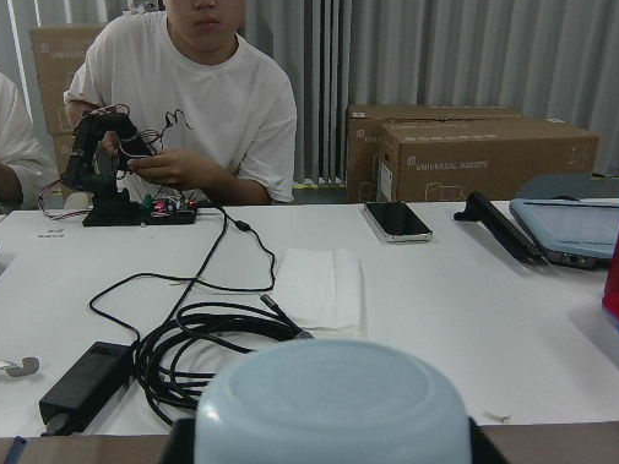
What is the depth value of the spot at [493, 4]?
A. 2.17 metres
B. 3.17 metres
C. 4.62 metres
Answer: B
what depth is the spot at [175, 168] at
A. 1.21 metres
B. 2.59 metres
Answer: A
Is the spot at [364, 103] located more distant from the camera compared to the spot at [70, 65]?
A. No
B. Yes
Answer: B
At what distance from the camera does the spot at [346, 6] appear?
A. 4.89 metres
B. 3.10 metres
Answer: B
Which object lies further away from the lens, the spot at [153, 121] or the spot at [142, 414]?
A. the spot at [153, 121]
B. the spot at [142, 414]
Answer: A
